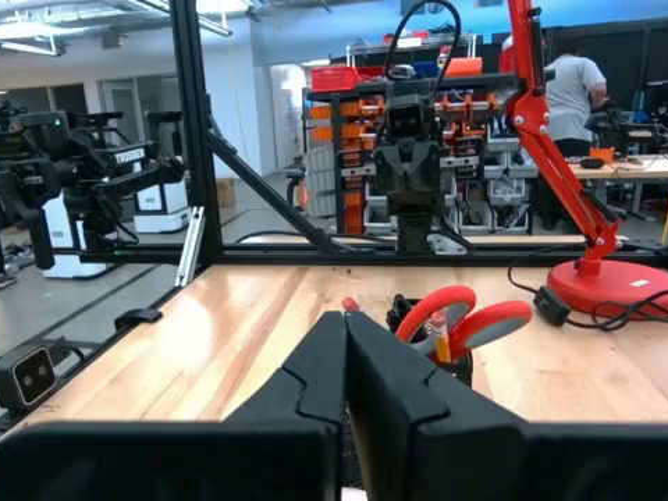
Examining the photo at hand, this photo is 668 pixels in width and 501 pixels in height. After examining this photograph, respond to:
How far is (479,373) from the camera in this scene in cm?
44.9

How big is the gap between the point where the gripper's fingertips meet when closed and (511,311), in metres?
0.175

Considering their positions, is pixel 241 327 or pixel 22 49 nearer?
pixel 241 327

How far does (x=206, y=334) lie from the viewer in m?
0.546

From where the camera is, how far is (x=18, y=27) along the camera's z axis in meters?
4.483

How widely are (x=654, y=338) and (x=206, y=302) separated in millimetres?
539

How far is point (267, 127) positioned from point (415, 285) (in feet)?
15.080

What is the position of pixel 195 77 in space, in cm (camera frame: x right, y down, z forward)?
(-22.8, -28.4, 72.4)

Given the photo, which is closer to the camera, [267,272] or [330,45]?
[267,272]

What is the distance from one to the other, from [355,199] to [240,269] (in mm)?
1982

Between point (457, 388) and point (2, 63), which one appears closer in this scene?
point (457, 388)

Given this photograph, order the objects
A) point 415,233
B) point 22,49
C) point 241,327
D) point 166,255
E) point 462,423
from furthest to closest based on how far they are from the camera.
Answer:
point 22,49, point 166,255, point 415,233, point 241,327, point 462,423

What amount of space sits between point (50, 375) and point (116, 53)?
5187mm

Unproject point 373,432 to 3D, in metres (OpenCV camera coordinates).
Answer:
(0.007, 0.031, 0.077)

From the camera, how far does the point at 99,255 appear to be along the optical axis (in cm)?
84.6

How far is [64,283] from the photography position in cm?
313.5

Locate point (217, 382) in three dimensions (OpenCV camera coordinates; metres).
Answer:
(-0.117, 0.132, 0.444)

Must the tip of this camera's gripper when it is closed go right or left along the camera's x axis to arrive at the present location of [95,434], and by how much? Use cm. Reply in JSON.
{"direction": "left", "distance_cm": 2.0}

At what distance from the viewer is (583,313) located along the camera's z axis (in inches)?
21.75

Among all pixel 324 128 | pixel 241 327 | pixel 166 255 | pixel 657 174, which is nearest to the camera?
pixel 241 327

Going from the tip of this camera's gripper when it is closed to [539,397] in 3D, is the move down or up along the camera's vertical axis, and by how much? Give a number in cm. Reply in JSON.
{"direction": "down", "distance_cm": 11.0}

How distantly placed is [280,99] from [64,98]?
7.785 ft

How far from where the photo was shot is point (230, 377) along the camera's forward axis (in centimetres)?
45.2

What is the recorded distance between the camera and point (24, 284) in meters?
3.118

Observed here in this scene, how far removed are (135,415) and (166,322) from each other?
0.649 feet

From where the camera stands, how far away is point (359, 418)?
8.6cm

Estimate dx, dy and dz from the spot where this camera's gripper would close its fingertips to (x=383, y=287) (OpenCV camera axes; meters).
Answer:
(0.070, 0.035, 0.562)
